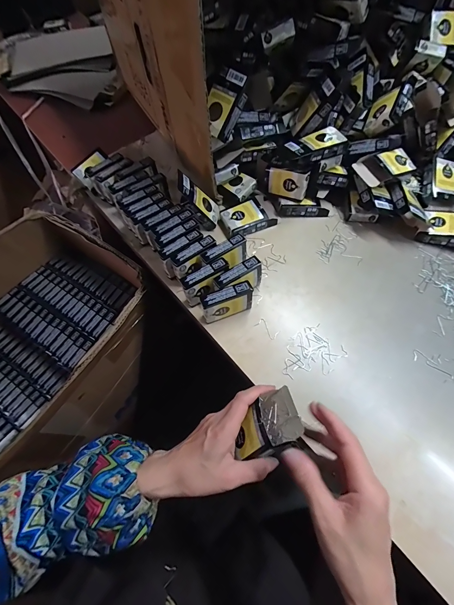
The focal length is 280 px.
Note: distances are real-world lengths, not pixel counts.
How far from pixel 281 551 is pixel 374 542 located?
30.1 centimetres

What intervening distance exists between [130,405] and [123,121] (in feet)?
2.302

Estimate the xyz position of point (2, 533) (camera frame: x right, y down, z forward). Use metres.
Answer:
(-0.216, 0.222, 0.268)

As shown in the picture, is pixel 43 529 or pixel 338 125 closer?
pixel 43 529

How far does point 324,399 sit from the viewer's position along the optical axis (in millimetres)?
361

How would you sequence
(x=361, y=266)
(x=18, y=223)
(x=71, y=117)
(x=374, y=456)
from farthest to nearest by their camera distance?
(x=71, y=117) > (x=18, y=223) > (x=361, y=266) > (x=374, y=456)

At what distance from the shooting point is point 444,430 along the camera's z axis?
341 millimetres

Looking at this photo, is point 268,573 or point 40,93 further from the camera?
point 40,93

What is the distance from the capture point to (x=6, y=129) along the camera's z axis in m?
0.861

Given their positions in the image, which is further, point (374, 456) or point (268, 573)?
point (268, 573)

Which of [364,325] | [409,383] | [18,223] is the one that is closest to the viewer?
[409,383]

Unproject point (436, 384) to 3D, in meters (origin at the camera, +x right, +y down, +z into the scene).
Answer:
(0.276, 0.108, 0.366)

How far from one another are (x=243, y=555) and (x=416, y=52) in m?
0.848

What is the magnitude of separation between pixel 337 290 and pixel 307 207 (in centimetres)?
16.3

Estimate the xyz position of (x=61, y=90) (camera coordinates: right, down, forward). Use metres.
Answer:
(-0.409, -0.524, 0.686)

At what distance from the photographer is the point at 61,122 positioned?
668mm

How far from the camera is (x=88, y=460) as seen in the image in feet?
1.013

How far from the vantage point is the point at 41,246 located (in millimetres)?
649

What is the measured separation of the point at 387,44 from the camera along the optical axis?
1.516 feet

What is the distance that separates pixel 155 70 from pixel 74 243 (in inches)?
16.29

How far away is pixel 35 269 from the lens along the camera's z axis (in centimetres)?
67.2

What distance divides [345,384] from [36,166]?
1.076 metres

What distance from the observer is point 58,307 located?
2.084 ft
